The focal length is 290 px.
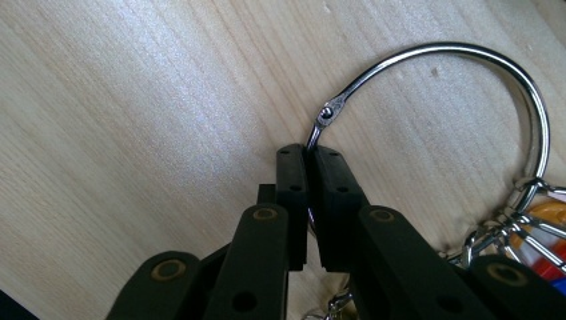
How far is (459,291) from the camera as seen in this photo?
0.157ft

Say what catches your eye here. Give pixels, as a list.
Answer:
- hinged metal key ring (469, 50)

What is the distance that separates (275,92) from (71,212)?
94mm

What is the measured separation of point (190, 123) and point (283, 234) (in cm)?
5.9

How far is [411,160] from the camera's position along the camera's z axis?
0.105m

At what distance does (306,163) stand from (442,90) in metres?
0.051

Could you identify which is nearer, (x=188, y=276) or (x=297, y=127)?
(x=188, y=276)

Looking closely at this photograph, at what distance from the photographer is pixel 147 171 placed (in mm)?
107

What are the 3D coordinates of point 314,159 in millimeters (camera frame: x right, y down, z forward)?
(10, 0, 90)

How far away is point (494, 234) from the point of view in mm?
111

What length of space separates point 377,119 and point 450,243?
0.203ft

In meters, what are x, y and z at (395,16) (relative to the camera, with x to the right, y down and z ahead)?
(0.035, -0.044, 0.089)

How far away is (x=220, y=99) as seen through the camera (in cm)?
9.8

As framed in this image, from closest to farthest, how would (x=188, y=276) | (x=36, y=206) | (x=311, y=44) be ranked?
(x=188, y=276)
(x=311, y=44)
(x=36, y=206)

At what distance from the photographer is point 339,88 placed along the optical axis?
3.79 inches

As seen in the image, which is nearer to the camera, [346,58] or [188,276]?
[188,276]

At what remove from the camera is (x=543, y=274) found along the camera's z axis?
0.114 meters

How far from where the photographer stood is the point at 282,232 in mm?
61
